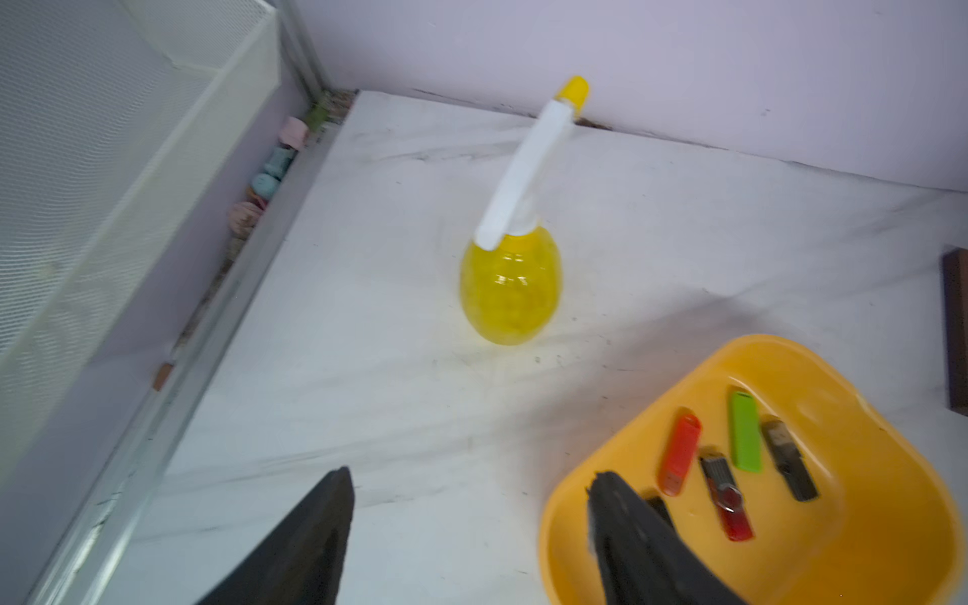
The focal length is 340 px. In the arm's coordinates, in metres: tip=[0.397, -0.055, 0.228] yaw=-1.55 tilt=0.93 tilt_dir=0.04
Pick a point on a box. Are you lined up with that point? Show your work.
Box: at (880, 503)
Where the gripper would land if it went straight down: (485, 480)
Offset right in the picture ≈ 0.283 m
Offset up in the picture ≈ -0.015 m
Picture right, in the arm's axes = (cos(yaw), sin(yaw)) = (cos(-1.55), sin(-1.55)) = (0.021, -1.000)
Picture up, in the arm's axes = (-sin(yaw), cos(yaw)) = (1.000, 0.021)
Move = offset right × picture right + offset up × picture up = 0.283 × (0.021, -1.000) + (-0.015) × (1.000, 0.021) = (-0.009, -0.283) m
New position = tip + move = (0.397, -0.055) + (-0.009, -0.283) = (0.388, -0.338) m
Distance to move = √((-0.009)² + (-0.283)²) = 0.283 m
Lined up (within 0.02 m)? 0.283 ≥ 0.02, so no
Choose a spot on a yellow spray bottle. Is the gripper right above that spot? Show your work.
Yellow spray bottle: at (510, 288)
Where the gripper would land if it went straight down: (485, 480)
Offset right in the picture ≈ 0.020 m
Offset up in the picture ≈ 0.116 m
Picture right, in the arm's axes = (cos(yaw), sin(yaw)) = (cos(-1.55), sin(-1.55)) = (0.021, -1.000)
Picture up, in the arm's axes = (-sin(yaw), cos(yaw)) = (1.000, 0.021)
Move = offset right × picture right + offset up × picture up = 0.020 × (0.021, -1.000) + 0.116 × (1.000, 0.021) = (0.116, -0.018) m
New position = tip + move = (0.397, -0.055) + (0.116, -0.018) = (0.513, -0.073) m
Distance to move = √(0.116² + (-0.018)²) = 0.117 m
Lined up (within 0.02 m)? 0.117 ≥ 0.02, so no
